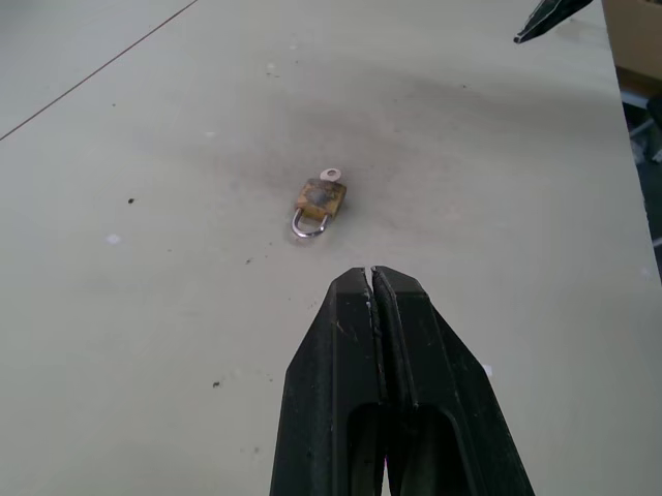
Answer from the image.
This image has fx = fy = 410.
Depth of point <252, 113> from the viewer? Close to 27.7 centimeters.
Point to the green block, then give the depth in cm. I can't find the green block in this picture.
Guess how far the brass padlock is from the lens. About 22.7 centimeters.
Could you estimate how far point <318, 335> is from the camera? It's 7.2 centimeters away.
